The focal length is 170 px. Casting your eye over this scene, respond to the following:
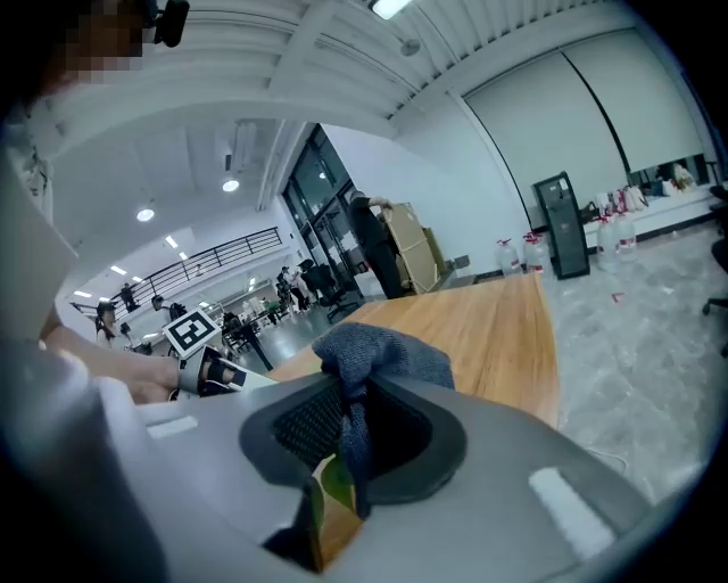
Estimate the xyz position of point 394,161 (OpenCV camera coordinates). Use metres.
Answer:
(0.570, -2.167, 2.560)

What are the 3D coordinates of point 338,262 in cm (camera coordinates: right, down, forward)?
(-72.6, -77.0, 541.8)

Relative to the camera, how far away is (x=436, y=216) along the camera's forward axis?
252.5 centimetres

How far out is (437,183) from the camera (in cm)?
228.7

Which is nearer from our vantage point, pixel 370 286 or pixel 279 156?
pixel 370 286

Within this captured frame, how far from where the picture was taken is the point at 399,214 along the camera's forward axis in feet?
6.97

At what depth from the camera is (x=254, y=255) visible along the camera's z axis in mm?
5937

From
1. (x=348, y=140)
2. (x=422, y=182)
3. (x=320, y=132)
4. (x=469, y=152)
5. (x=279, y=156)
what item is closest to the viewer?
(x=469, y=152)

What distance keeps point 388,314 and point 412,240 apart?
1657mm

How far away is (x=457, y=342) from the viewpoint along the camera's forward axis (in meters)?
0.41

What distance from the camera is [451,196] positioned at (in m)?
2.24

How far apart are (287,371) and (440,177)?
2.97 m

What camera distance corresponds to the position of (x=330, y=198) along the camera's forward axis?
14.219ft

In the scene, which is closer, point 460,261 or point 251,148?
point 460,261

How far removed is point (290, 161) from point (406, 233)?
4.87 metres

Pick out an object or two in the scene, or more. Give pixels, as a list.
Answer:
- dark grey cloth [381, 351]

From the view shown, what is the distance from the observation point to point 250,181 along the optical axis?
5125 mm

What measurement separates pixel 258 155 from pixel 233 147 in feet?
3.25
